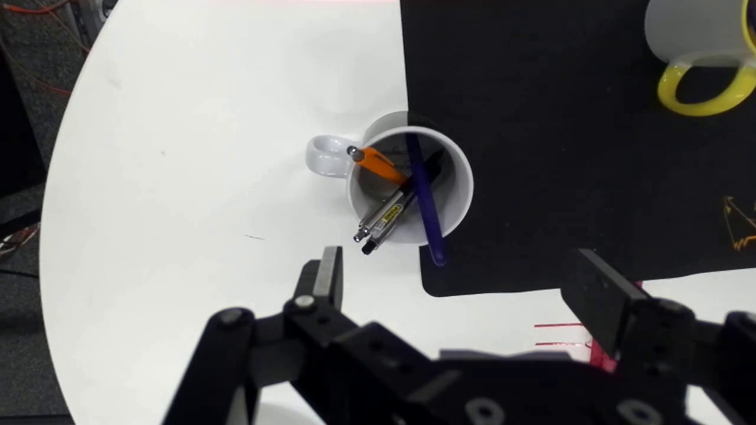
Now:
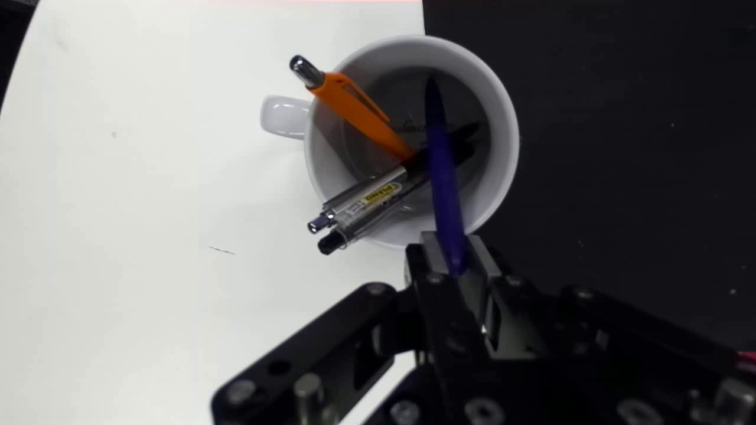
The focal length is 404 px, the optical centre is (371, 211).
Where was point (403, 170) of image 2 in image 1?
[401, 193]
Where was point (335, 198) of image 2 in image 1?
[366, 218]
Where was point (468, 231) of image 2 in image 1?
[444, 235]
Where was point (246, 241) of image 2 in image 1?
[274, 231]
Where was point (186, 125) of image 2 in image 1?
[225, 147]
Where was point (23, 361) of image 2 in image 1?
[86, 330]
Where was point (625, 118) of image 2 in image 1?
[535, 144]
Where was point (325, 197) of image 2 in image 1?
[358, 216]
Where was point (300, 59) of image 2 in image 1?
[353, 148]
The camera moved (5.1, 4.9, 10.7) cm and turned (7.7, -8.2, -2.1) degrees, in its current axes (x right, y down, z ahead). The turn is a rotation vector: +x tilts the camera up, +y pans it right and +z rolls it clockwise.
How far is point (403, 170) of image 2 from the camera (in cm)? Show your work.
In image 1: (401, 193)
Lens distortion: small
Corrected for the turn = (401, 193) rotated by (-7.7, 8.2, 2.1) degrees = (460, 250)
Shift in y = 250 - 170 = 80 px
Pixels from centre = 250 - 211 = 39 px
Depth = (focal length * move down - pixels from centre * move ahead) / shift = (404 * 4.9 - 39 * 10.7) / 80 = (1979.6 - 417.3) / 80 = 1562.3 / 80 = 19.5 cm
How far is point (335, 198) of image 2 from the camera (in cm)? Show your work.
In image 1: (366, 218)
Lens distortion: small
Corrected for the turn = (366, 218) rotated by (-7.7, 8.2, 2.1) degrees = (423, 274)
Shift in x = 423 - 335 = 88 px
Pixels from centre = 423 - 371 = 52 px
Depth = (focal length * move right - pixels from centre * move ahead) / shift = (404 * 5.1 - 52 * 10.7) / 88 = (2060.4 - 556.4) / 88 = 1504 / 88 = 17.1 cm
